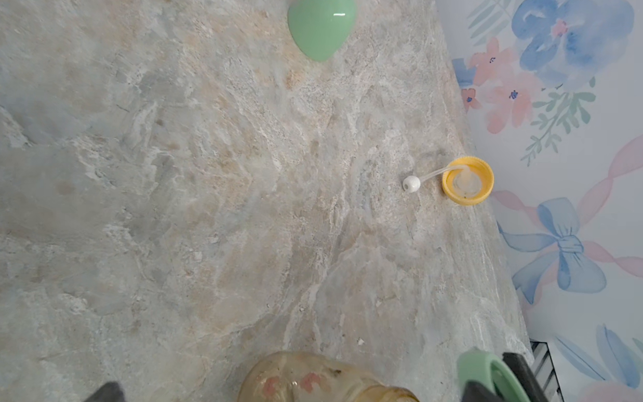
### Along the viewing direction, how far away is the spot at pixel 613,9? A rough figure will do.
51 cm

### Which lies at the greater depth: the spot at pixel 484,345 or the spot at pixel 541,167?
the spot at pixel 541,167

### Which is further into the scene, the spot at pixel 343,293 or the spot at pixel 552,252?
the spot at pixel 552,252

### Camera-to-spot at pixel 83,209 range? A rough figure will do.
19 cm

